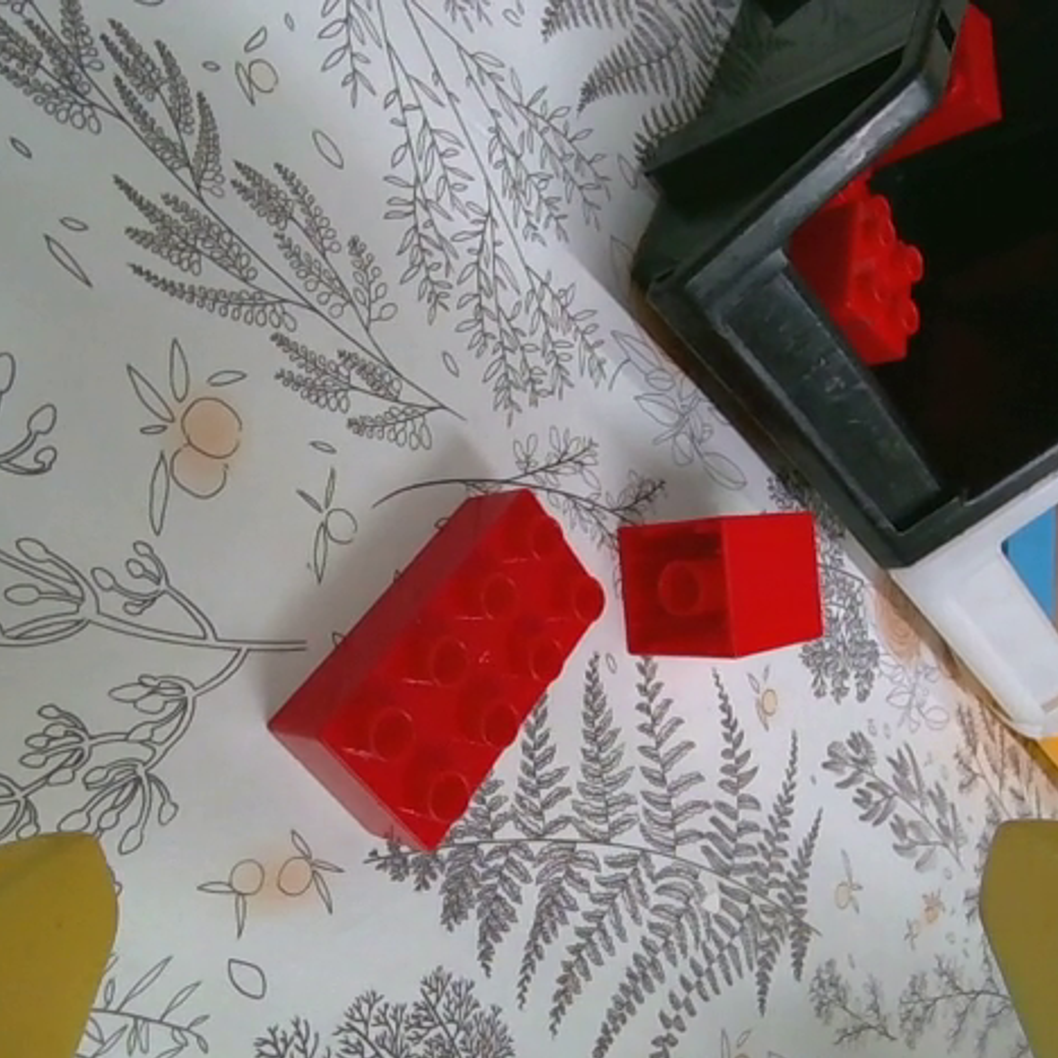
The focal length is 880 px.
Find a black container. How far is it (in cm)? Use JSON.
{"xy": [916, 446], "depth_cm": 23.1}
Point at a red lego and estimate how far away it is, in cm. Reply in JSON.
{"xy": [410, 713], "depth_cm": 14.7}
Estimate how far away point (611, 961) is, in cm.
20.6
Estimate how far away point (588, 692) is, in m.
0.207
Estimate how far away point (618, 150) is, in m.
0.227
